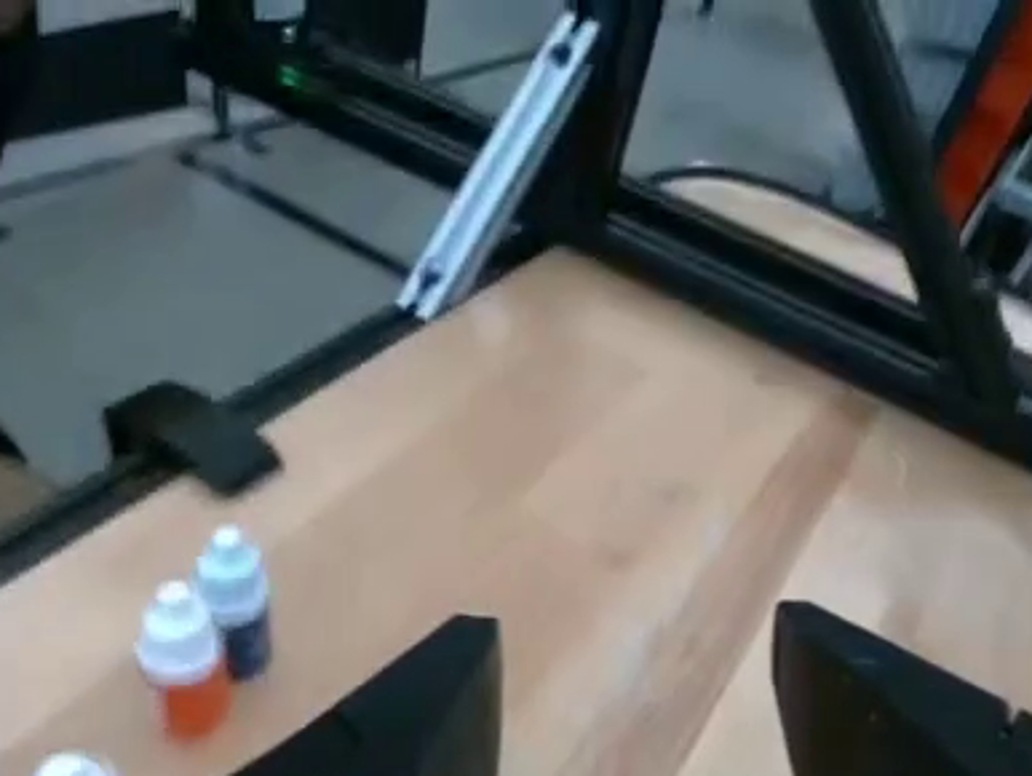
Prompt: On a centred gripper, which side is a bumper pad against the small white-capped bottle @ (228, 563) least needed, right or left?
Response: Right

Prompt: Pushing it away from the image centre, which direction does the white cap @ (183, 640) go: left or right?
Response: Left

